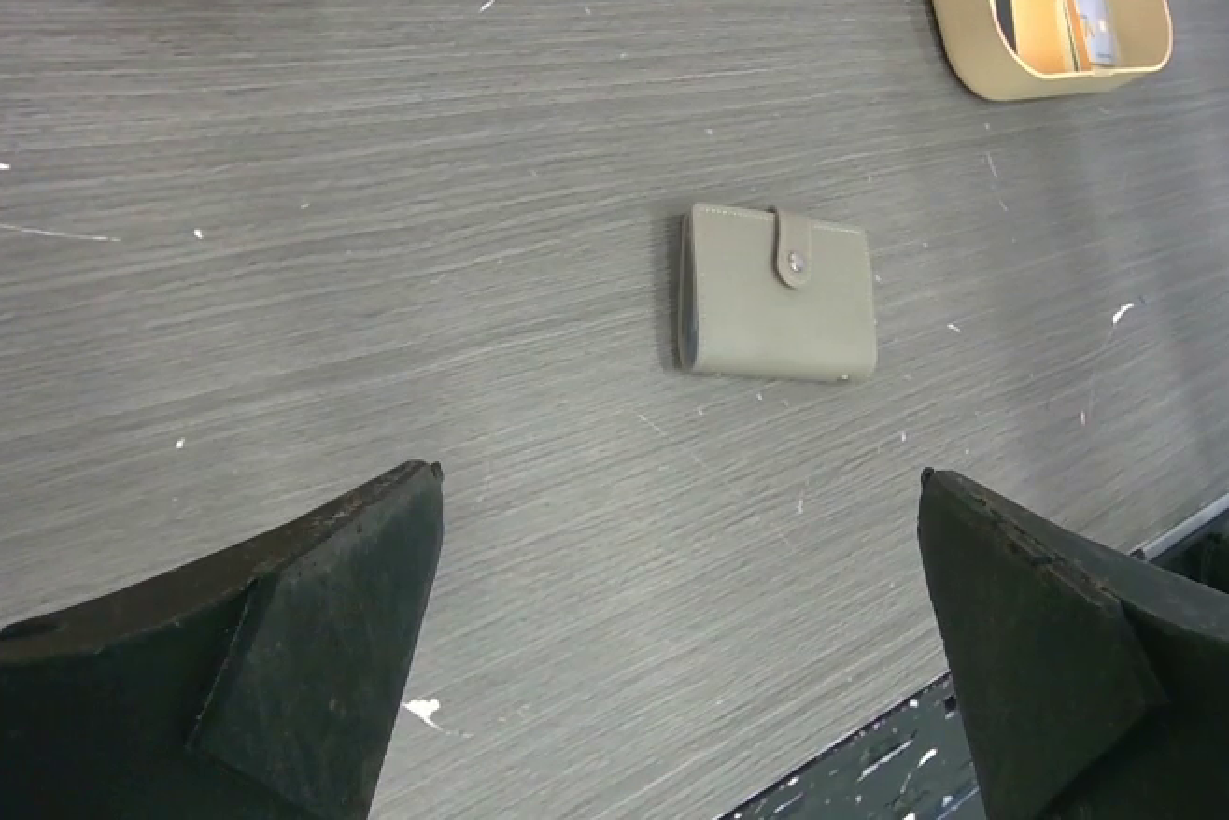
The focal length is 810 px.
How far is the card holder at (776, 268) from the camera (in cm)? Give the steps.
True size ≈ 7.8 cm
Edges: (774, 378), (784, 212)
Apparent size = √((784 − 774)² + (378 − 212)²) = 166 px
Distance = focal length × true size / apparent size = 810 × 7.8 / 166 = 38.1 cm
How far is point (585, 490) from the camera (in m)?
0.340
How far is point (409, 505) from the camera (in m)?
0.130
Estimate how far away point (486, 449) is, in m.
0.321
